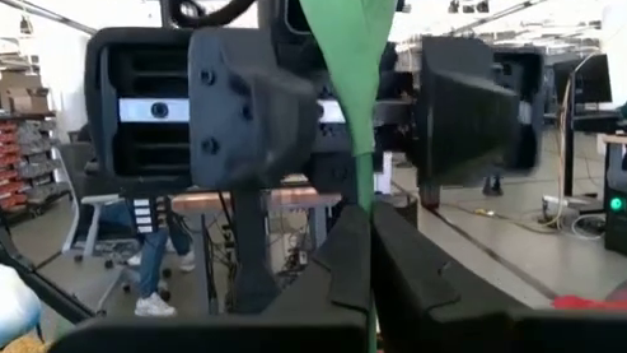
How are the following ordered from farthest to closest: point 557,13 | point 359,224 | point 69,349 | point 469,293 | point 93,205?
1. point 557,13
2. point 93,205
3. point 359,224
4. point 469,293
5. point 69,349

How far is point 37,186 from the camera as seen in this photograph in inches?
199.27

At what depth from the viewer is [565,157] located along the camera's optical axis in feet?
12.970

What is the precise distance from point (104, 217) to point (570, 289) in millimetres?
2927

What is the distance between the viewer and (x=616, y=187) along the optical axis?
3.164m

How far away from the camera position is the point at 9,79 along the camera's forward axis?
15.474ft

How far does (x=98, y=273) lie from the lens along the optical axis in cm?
321.7

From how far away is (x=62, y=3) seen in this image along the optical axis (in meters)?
4.654

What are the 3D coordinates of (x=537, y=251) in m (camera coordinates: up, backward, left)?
(-0.591, -3.256, -1.768)

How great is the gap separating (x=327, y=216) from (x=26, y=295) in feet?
5.877

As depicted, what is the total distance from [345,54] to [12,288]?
262mm

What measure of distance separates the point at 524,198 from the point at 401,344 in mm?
5077

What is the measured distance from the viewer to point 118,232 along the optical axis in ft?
8.229

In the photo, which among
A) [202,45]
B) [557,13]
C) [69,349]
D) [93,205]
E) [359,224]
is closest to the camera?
[69,349]

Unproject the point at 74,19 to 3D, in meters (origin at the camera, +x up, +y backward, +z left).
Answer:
(1.822, -4.731, 2.783)

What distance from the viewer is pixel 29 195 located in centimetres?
496.8

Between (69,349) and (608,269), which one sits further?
(608,269)

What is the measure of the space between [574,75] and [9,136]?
235.44 inches

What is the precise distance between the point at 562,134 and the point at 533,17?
1.738 meters

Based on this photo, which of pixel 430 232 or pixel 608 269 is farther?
pixel 430 232

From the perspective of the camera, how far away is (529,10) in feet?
15.612

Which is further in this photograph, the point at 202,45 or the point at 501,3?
the point at 501,3

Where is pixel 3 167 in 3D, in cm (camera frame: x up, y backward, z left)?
(10.4, -475.7, 357.9)
